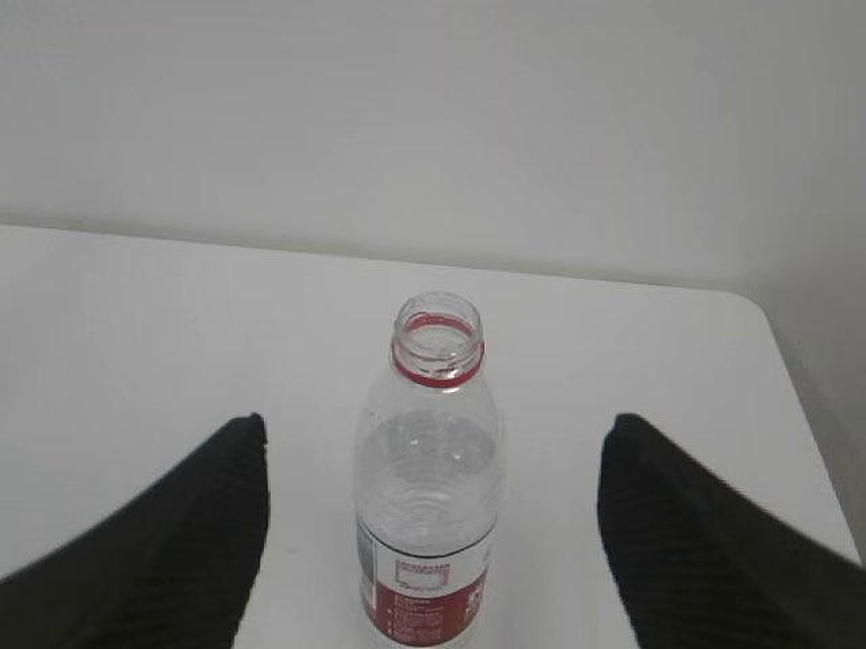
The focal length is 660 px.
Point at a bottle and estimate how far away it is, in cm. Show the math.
Location: (428, 442)
Edge pixels: (355, 469), (502, 472)
Size in pixels = √((502 - 355)² + (472 - 469)²) = 147 px
Real size ≈ 5.8 cm
Depth = focal length × real size / size in pixels = 660 × 5.8 / 147 = 26.0 cm
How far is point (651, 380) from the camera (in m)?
0.495
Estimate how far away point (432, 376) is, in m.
0.217
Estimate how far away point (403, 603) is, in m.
0.289
